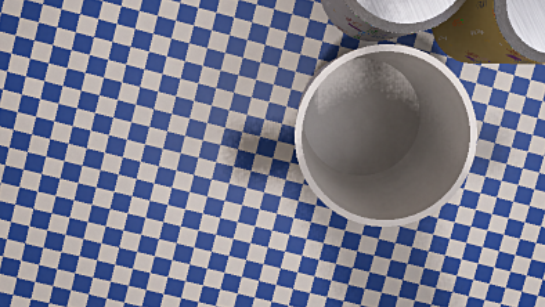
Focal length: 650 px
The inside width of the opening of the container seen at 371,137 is 78 millimeters.
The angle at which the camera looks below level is 82°.
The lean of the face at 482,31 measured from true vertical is 0°.
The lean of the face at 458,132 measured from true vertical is 1°.
